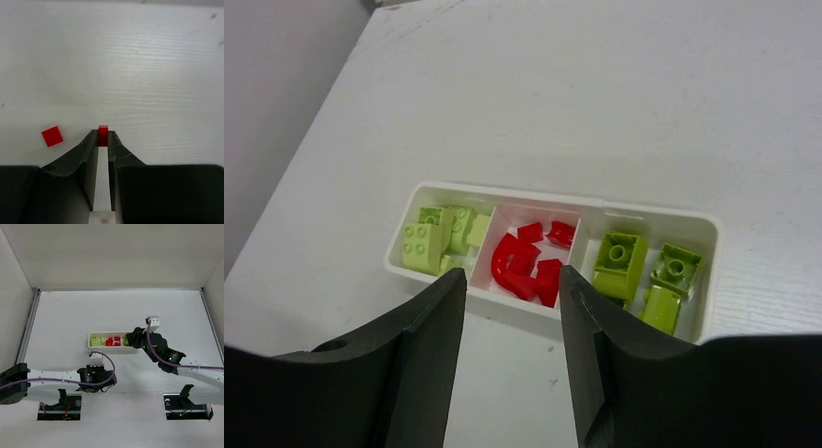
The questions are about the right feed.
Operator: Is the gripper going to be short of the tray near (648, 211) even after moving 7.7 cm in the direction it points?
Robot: Yes
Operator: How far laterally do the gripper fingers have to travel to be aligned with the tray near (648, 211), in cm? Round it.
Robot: 10 cm right
